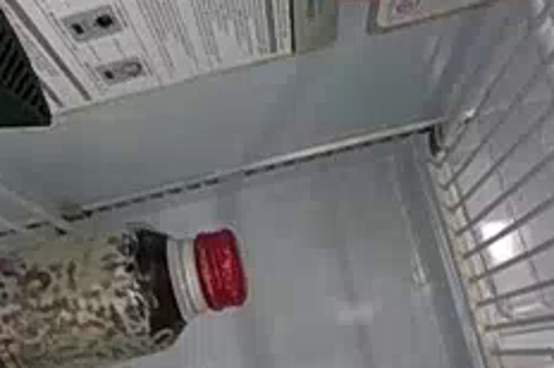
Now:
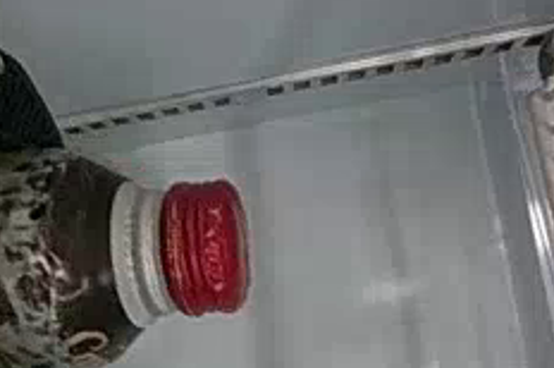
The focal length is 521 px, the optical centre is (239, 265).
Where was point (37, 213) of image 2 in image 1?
[129, 268]
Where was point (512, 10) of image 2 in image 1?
[410, 112]
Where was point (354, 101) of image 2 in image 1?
[308, 176]
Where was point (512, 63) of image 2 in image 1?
[413, 144]
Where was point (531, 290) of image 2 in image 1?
[443, 300]
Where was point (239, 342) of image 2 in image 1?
[239, 356]
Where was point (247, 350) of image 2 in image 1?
[244, 361]
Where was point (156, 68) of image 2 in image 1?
[169, 166]
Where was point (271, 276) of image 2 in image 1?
[258, 305]
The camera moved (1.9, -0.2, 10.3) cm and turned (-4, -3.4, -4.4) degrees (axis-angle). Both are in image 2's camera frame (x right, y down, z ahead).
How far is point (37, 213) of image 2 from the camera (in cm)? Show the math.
Match in image 1: (129, 268)
Lens distortion: small
Without the rotation = (129, 268) rotated by (4, 3.4, 4.4) degrees = (162, 225)
Disparity in x = 162 − 37 = 125 px
Pixels from centre = 162 − 239 = -77 px
Depth = (focal length × move right − pixels from centre × move ahead) ÷ disparity = (521 × 1.9 − (-77) × 10.3) ÷ 125 = (989.9 − (-793.1)) ÷ 125 = 1783 ÷ 125 = 14.3 cm
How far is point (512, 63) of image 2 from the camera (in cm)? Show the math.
Match in image 1: (413, 144)
Lens distortion: small
Without the rotation = (413, 144) rotated by (4, 3.4, 4.4) degrees = (462, 117)
Disparity in y = 117 − 63 = 54 px
Pixels from centre = 117 − 265 = -148 px
Depth = (focal length × move down − pixels from centre × move ahead) ÷ disparity = (521 × (-0.2) − (-148) × 10.3) ÷ 54 = (-104.2 − (-1524.4)) ÷ 54 = 1420.2 ÷ 54 = 26.3 cm
